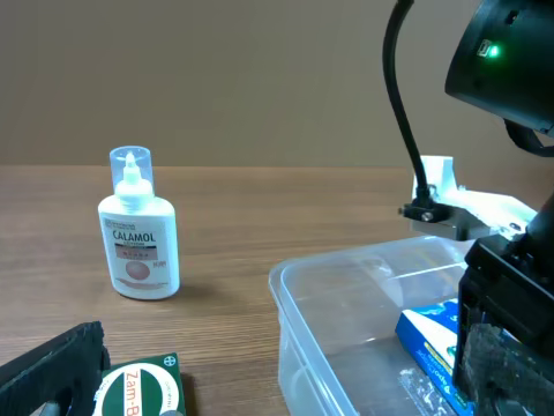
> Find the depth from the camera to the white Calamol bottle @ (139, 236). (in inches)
12.0
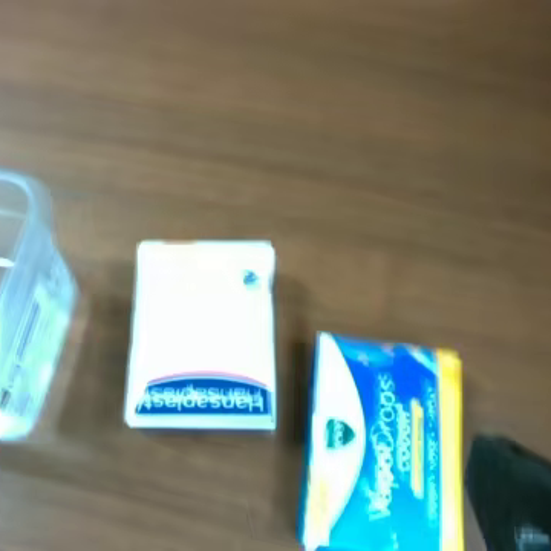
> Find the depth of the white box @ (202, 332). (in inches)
11.0
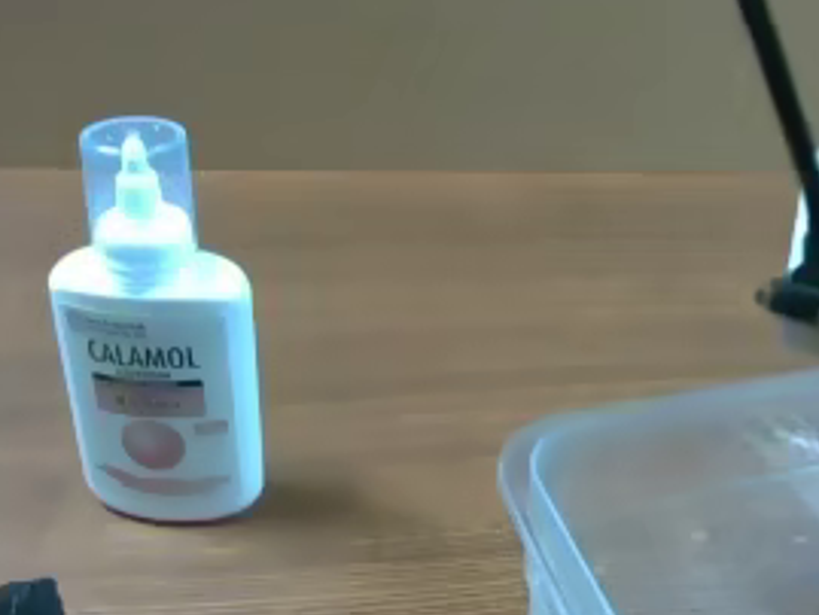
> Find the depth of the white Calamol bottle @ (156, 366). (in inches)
12.0
